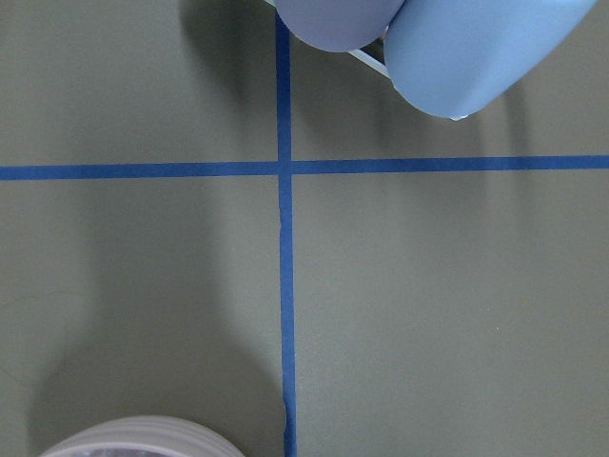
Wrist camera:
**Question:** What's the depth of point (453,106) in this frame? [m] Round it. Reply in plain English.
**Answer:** In this image, the depth of point (453,106) is roughly 0.24 m.

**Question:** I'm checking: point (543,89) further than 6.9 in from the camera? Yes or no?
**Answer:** yes

